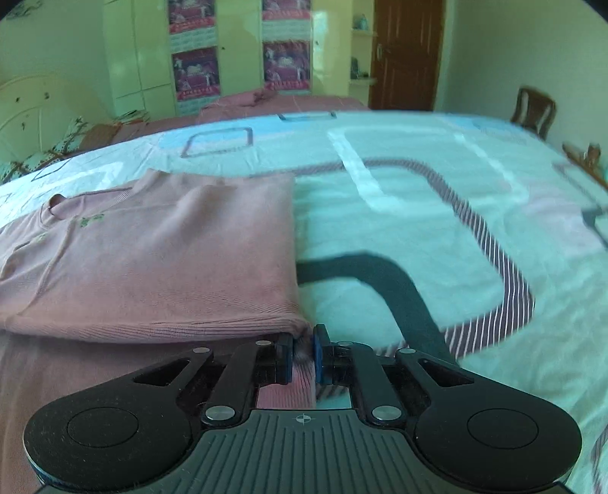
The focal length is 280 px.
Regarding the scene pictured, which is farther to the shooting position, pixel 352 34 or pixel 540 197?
pixel 352 34

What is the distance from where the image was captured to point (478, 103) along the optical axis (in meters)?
2.128

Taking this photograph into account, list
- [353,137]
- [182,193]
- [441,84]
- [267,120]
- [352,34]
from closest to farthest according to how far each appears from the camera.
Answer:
1. [182,193]
2. [353,137]
3. [267,120]
4. [352,34]
5. [441,84]

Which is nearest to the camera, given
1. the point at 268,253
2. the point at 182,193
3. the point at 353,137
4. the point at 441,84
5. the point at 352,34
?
the point at 268,253

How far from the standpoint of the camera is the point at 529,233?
22.8cm

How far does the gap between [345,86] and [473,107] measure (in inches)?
54.94

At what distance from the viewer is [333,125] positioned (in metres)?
0.441

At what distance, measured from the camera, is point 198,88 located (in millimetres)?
1965

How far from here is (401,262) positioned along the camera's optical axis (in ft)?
0.683

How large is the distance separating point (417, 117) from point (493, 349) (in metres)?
0.518

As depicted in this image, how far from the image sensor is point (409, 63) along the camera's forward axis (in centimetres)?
238.6

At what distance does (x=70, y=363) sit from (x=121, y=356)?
2.26 inches

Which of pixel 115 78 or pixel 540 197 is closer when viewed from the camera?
pixel 540 197

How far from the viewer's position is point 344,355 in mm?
92

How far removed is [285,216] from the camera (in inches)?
9.33

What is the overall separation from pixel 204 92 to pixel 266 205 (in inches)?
93.75

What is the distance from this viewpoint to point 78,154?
115.1 cm

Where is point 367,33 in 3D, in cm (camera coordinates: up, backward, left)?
(221.0, -201.0, -62.9)

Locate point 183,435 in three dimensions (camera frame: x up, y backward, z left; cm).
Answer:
(-3.5, -4.7, 2.4)

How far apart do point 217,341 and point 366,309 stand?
0.096 m

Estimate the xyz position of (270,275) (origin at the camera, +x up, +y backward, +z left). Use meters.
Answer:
(-0.008, -0.187, 0.021)

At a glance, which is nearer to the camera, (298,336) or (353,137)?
(298,336)

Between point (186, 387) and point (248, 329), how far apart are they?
70 mm
